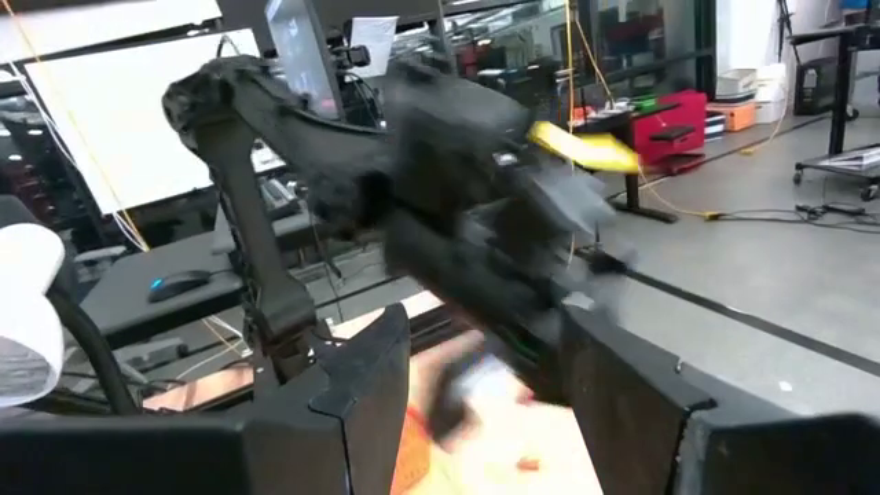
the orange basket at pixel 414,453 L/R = left
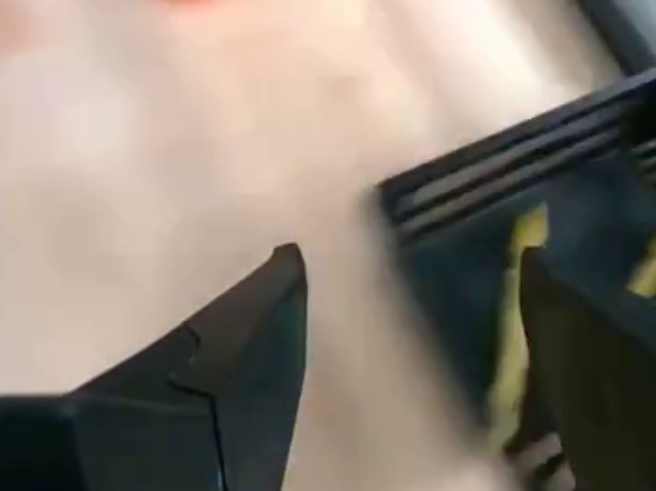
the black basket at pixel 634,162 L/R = right
